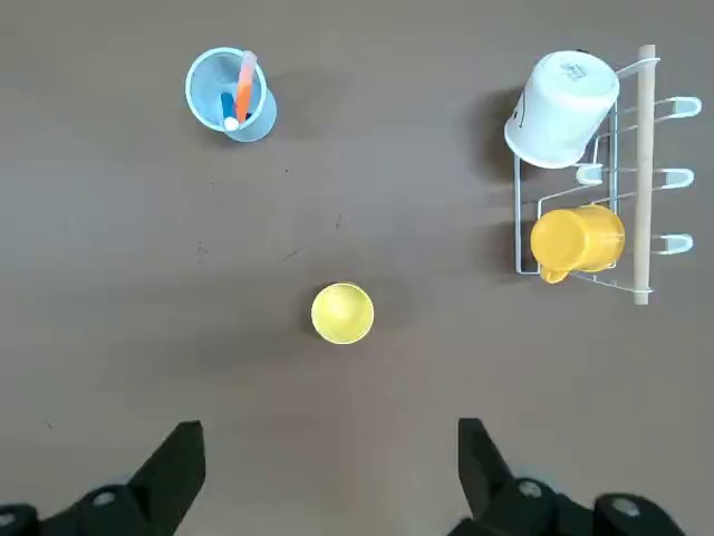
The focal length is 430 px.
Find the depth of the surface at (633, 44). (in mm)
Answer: around 556 millimeters
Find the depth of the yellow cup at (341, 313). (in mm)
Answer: around 593 millimeters
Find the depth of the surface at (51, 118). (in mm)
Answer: around 574 millimeters
